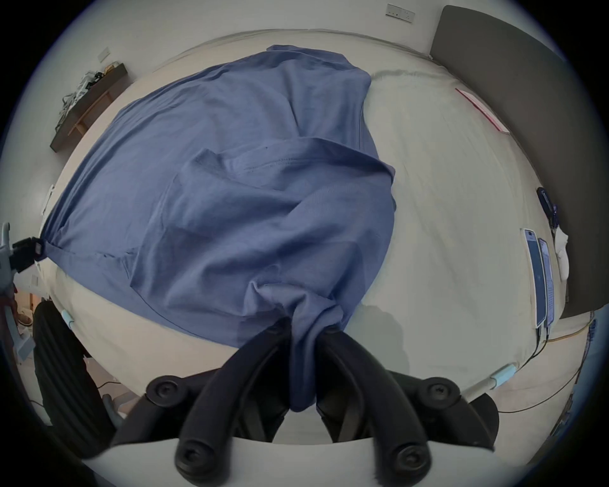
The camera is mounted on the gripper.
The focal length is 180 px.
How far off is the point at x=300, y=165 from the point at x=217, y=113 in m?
0.162
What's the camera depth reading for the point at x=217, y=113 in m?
0.184
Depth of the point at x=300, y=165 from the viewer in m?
0.146
